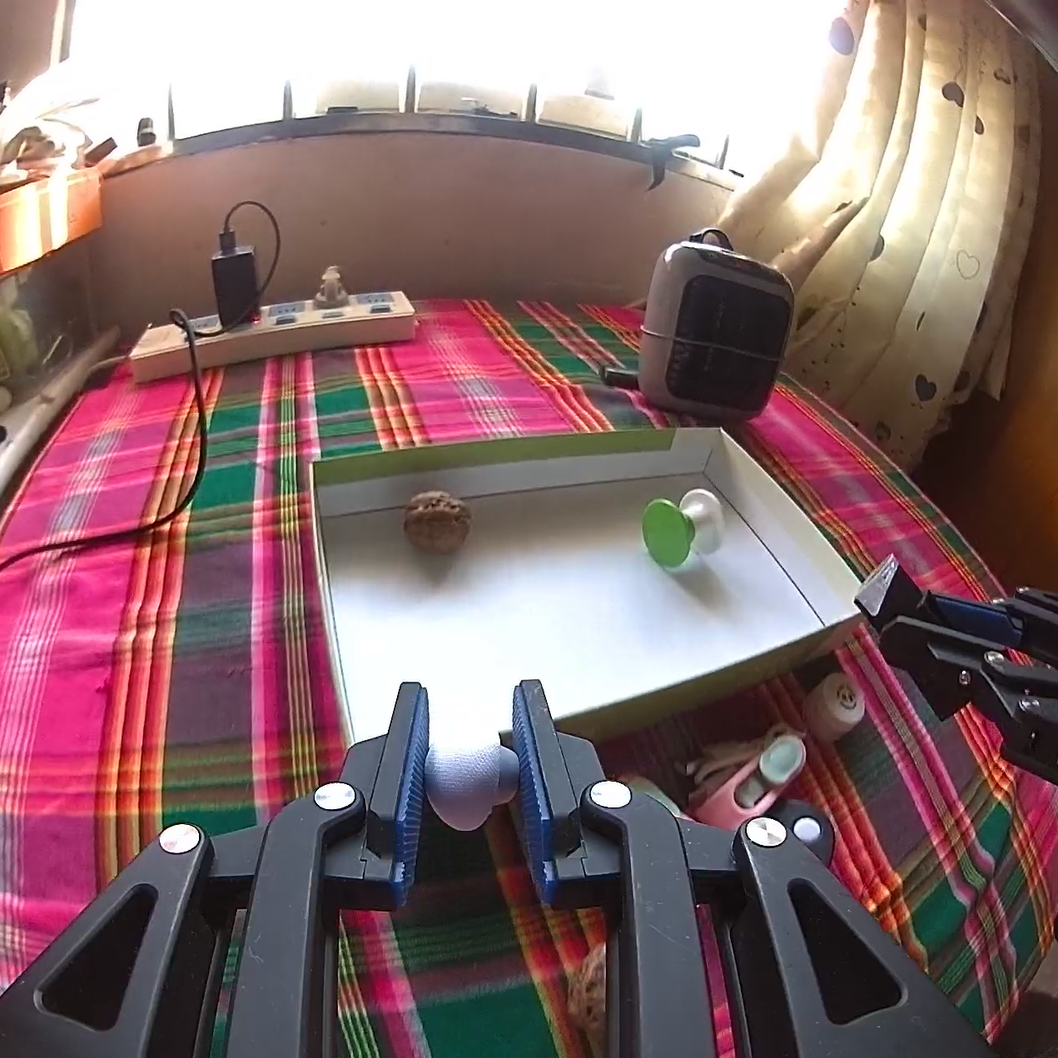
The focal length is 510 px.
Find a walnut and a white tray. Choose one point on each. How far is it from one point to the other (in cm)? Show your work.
Walnut: at (437, 524), depth: about 22.1 cm
White tray: at (553, 591), depth: about 22.5 cm
Difference across the image: about 5.9 cm
Depth difference = 22.5 - 22.1 = 0.4 cm
Total distance = sqrt(difference across the image^2 + depth difference^2) = sqrt(5.9^2 + 0.4^2) = 5.9 cm
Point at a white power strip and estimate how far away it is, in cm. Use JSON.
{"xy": [373, 317], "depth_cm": 38.9}
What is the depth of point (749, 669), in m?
0.168
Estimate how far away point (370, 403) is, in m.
0.329
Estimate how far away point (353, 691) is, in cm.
18.2
